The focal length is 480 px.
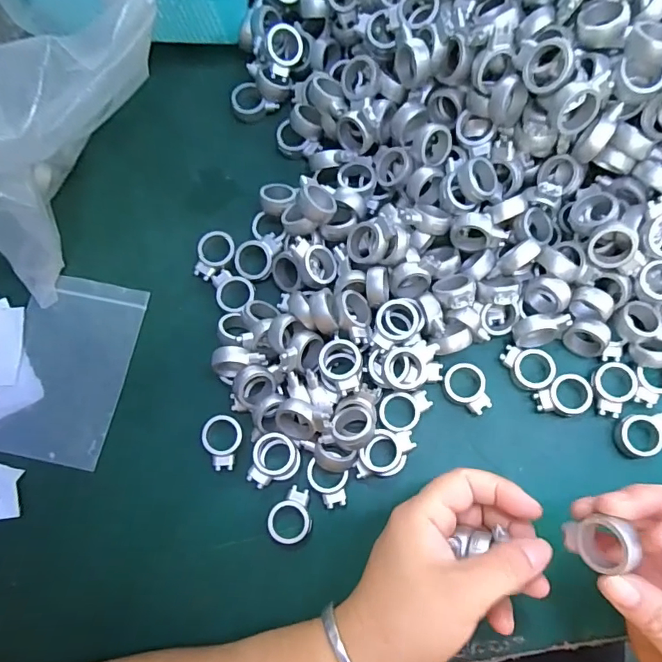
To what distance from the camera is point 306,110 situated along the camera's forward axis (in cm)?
35.6

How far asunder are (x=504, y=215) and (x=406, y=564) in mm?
216

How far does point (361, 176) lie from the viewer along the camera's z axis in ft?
1.133

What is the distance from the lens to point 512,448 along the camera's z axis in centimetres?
29.6

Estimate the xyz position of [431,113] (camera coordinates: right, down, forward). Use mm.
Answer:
(69, -145, 348)

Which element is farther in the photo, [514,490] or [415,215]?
[415,215]

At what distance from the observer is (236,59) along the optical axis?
0.387 metres

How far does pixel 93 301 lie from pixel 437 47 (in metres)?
0.273

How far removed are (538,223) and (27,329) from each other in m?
0.349

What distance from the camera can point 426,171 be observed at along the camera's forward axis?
322 mm

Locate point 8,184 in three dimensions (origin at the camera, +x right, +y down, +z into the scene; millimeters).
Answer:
(-186, -82, 291)

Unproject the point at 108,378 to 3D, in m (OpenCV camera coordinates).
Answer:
(-0.148, 0.034, 0.317)

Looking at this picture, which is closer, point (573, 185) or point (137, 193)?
point (573, 185)

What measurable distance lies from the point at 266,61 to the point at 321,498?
1.012 ft

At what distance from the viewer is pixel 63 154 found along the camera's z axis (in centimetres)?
34.6

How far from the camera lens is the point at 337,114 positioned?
0.338m

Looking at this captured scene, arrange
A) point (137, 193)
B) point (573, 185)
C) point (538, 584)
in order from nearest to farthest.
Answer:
point (538, 584), point (573, 185), point (137, 193)

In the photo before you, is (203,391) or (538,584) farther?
(203,391)

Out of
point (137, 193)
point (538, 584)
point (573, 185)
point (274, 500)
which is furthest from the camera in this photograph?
point (137, 193)

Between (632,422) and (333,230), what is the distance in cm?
22.5

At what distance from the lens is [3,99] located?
0.735ft

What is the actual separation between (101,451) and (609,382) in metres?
0.333

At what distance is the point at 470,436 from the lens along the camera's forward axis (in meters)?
0.299
